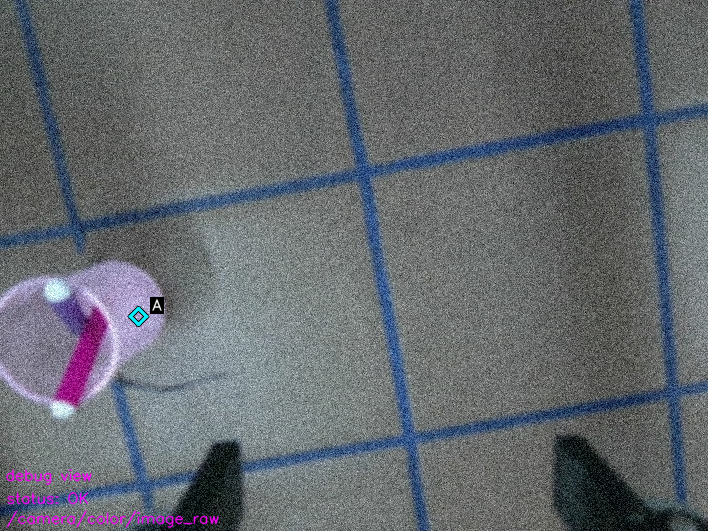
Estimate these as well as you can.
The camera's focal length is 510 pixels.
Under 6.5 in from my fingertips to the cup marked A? No
